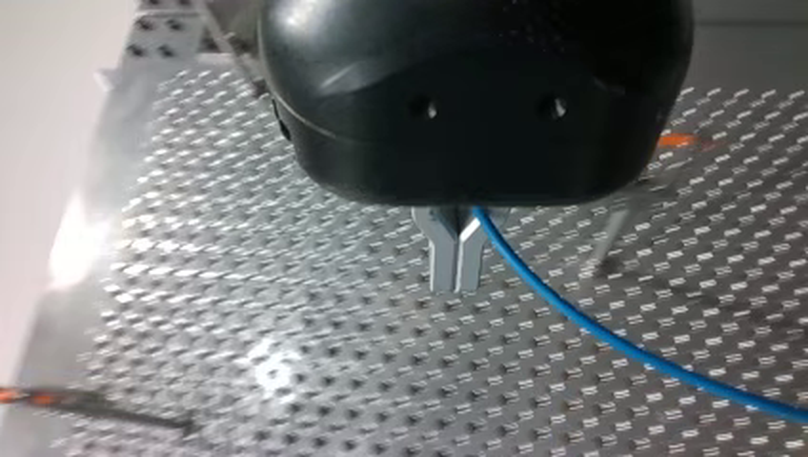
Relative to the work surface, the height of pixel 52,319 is 0.0 centimetres.
